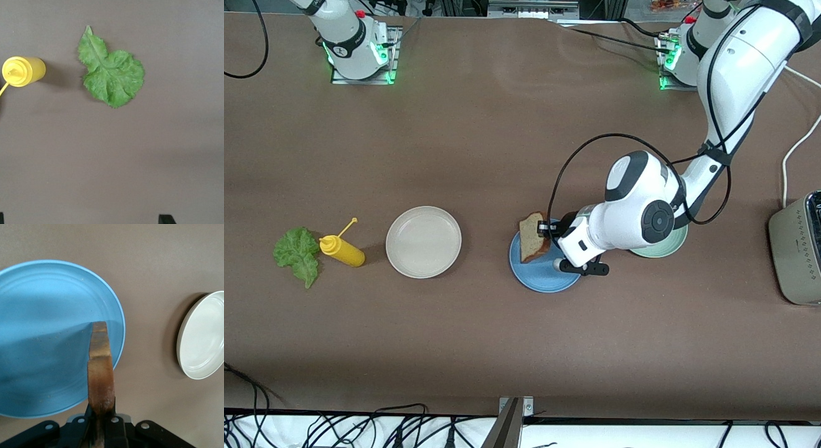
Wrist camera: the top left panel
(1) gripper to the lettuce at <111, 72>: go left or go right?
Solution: right
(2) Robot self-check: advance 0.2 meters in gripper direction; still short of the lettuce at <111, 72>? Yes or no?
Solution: yes
